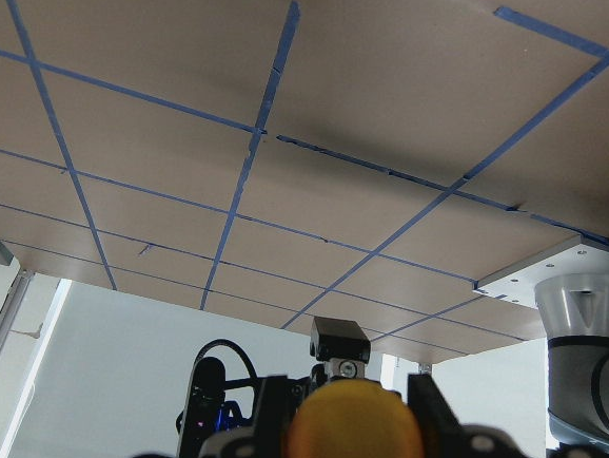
> Need depth of point x=396, y=332 from the camera. Measure in cm. Round it. Number only.
125
> Point x=532, y=264 — depth, in cm? Round it. Number only.
70
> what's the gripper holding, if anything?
looks like a rounded orange object
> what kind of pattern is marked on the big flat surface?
it has a grid of blue lines that look like tape.
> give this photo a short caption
robot wrist view of a taped work surface
> In this picture, how far from the camera is point x=573, y=396, in cm? Round it. Number only.
64
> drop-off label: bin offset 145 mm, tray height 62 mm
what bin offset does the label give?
145 mm
> So is the point seen at x=354, y=433 further from the camera than 20 centimetres, would you say? Return a boolean.
false
